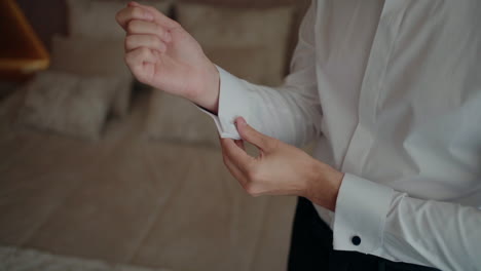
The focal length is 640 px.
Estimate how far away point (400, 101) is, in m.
1.041
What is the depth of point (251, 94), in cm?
119.4
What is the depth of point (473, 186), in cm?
103.6
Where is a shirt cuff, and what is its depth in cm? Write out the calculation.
Location: (361, 215)
Edge pixels: (355, 250), (367, 180)
Size in pixels = sqrt((367 - 355)^2 + (250 - 180)^2) = 71 px
True size: about 11.7 cm
Depth = focal length * true size / size in pixels = 640 * 11.7 / 71 = 105.5 cm
